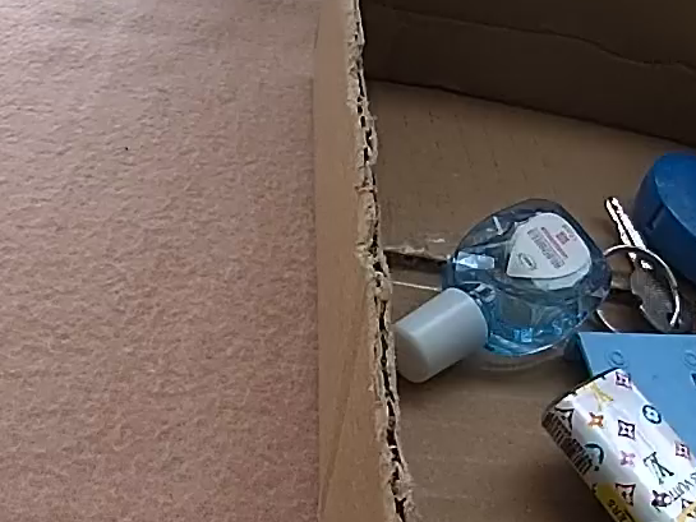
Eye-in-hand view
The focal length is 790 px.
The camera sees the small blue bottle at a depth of 6 in.
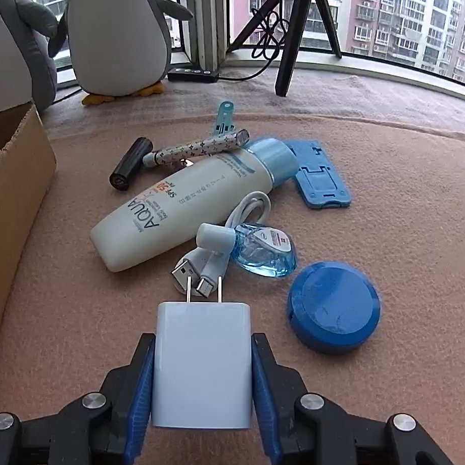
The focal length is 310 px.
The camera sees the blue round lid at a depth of 6 in.
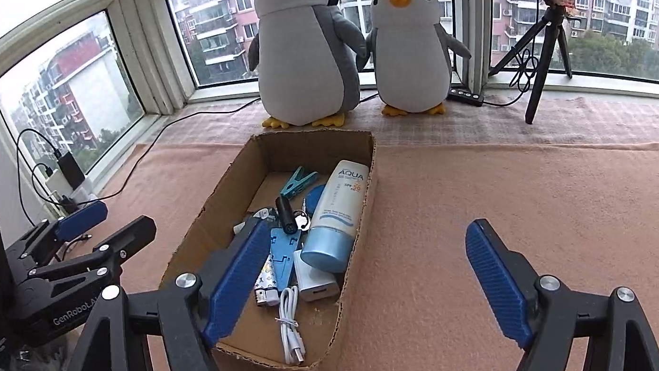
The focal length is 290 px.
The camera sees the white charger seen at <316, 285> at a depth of 9 in.
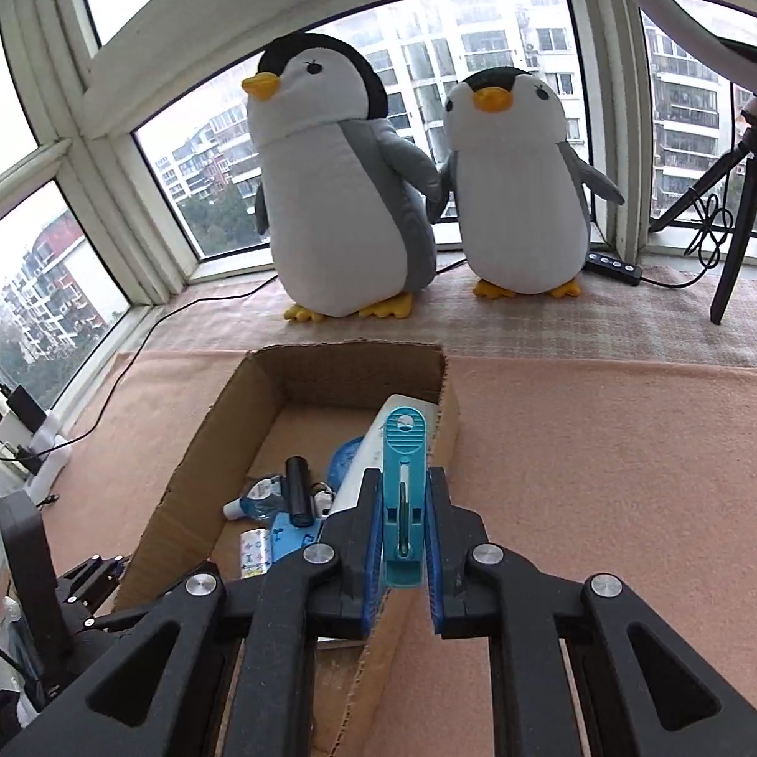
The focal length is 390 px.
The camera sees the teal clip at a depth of 4 in.
